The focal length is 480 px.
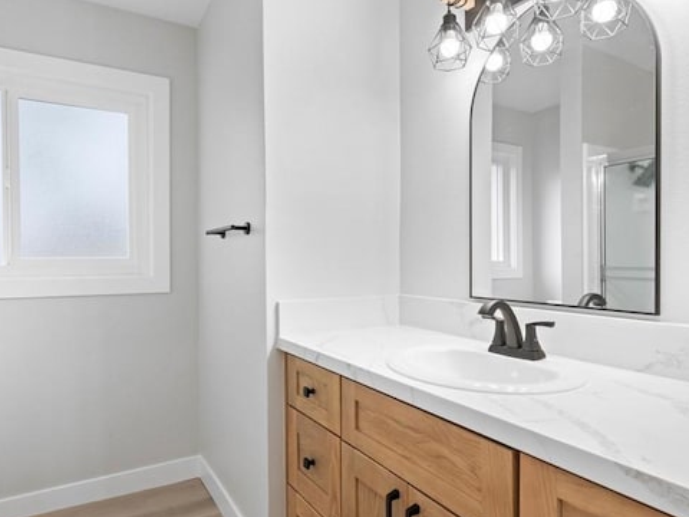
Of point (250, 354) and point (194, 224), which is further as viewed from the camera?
point (194, 224)

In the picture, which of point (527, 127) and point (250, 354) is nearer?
point (527, 127)

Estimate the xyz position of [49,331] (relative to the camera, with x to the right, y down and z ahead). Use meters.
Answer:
(-1.34, 0.33, 2.20)

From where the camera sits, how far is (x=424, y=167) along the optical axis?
6.11ft

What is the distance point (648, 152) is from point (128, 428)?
242 centimetres

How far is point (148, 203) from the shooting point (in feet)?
7.91

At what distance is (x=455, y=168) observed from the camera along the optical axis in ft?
5.68

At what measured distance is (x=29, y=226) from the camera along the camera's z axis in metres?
2.19

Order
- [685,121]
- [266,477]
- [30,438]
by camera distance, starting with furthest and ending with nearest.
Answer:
[30,438] → [266,477] → [685,121]

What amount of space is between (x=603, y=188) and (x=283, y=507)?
4.75 ft

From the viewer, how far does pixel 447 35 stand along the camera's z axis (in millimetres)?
1564

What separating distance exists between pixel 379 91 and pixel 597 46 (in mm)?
834

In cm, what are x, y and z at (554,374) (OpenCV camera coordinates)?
(50, 27, 114)

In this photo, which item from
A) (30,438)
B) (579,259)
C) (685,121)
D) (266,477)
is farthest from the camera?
(30,438)

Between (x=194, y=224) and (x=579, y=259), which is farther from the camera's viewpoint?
(x=194, y=224)

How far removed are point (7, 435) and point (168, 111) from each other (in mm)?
1648

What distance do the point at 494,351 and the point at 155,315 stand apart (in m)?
1.74

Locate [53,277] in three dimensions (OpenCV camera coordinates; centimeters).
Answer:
(-132, 9, 222)

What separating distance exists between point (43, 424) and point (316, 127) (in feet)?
5.92

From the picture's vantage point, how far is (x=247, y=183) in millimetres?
1828

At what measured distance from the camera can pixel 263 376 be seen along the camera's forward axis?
1.70 metres

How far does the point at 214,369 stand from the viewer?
2258mm

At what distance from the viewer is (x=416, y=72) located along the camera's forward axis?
1875 mm
